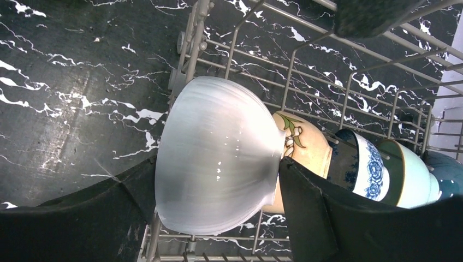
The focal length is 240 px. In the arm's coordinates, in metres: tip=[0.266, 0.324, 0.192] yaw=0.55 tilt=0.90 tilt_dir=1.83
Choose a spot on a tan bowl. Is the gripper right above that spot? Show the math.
Tan bowl: pixel (307, 148)
Spot straight below the gripper: (219, 161)
Gap right in the image ≈ 0.102 m
Gap up in the image ≈ 0.001 m
Image right, in the arm's axes = (cos(yaw), sin(yaw)) = (cos(0.55), sin(0.55)) = (0.853, 0.523)
Image up, in the arm's axes = (-sin(yaw), cos(yaw)) = (-0.523, 0.853)
Move = gap right × image right + gap up × image up = 0.102 × (0.853, 0.523) + 0.001 × (-0.523, 0.853) = (0.086, 0.054) m
Goal = tip + move = (0.266, 0.324) + (0.086, 0.054) = (0.352, 0.378) m
Length of the move = √(0.086² + 0.054²) = 0.102 m
Lined up (within 0.02 m)? 0.102 ≥ 0.02, so no
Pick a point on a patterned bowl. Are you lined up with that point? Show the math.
Patterned bowl: pixel (357, 173)
Spot straight below the gripper: (219, 161)
Gap right in the image ≈ 0.165 m
Gap up in the image ≈ -0.027 m
Image right, in the arm's axes = (cos(yaw), sin(yaw)) = (cos(0.55), sin(0.55)) = (0.853, 0.523)
Image up, in the arm's axes = (-sin(yaw), cos(yaw)) = (-0.523, 0.853)
Move = gap right × image right + gap up × image up = 0.165 × (0.853, 0.523) + (-0.027) × (-0.523, 0.853) = (0.155, 0.063) m
Goal = tip + move = (0.266, 0.324) + (0.155, 0.063) = (0.421, 0.387) m
Length of the move = √(0.155² + 0.063²) = 0.167 m
Lined up (within 0.02 m)? 0.167 ≥ 0.02, so no
